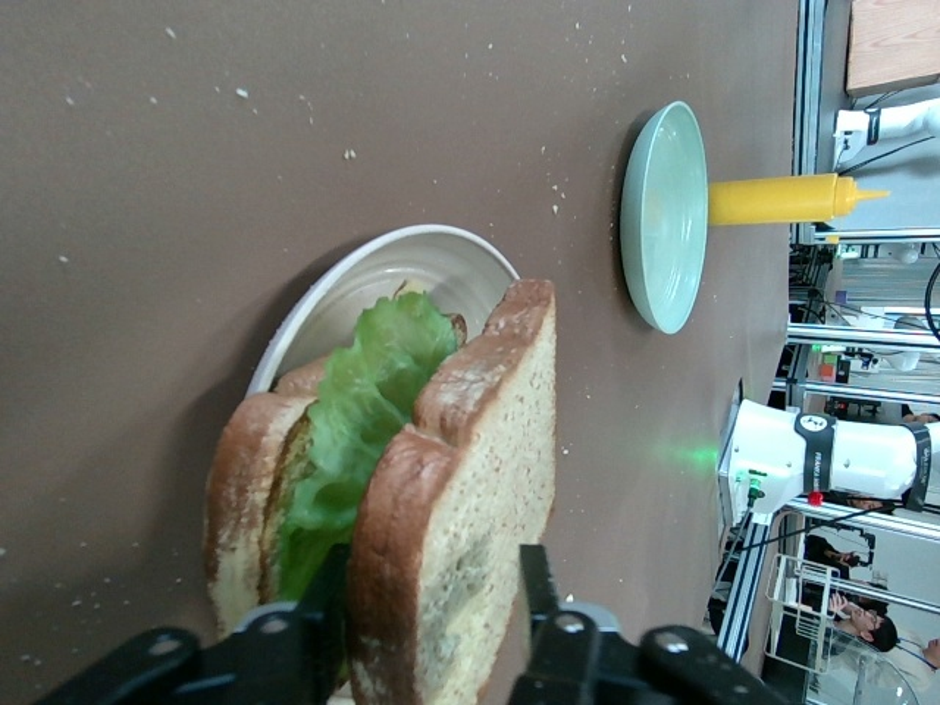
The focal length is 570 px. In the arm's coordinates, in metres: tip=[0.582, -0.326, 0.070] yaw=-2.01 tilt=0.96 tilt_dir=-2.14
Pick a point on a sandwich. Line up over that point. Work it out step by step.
Sandwich: at (406, 447)
Going straight down, the gripper lands at: (439, 574)
Gap right in the image: about -0.014 m
Gap up in the image: about 0.044 m
Image right, in the arm's axes = (cos(yaw), sin(yaw)) = (cos(-2.01), sin(-2.01)) = (-0.425, -0.905)
Image up, in the arm's axes = (-sin(yaw), cos(yaw)) = (0.905, -0.425)
Move = gap right * image right + gap up * image up = -0.014 * (-0.425, -0.905) + 0.044 * (0.905, -0.425) = (0.046, -0.006) m
Target = tip + move = (0.582, -0.326) + (0.046, -0.006) = (0.628, -0.332) m
Distance to move = sqrt(0.046^2 + (-0.006)^2) = 0.046 m
Lined up already (within 0.02 m)? 0.046 >= 0.02, so no
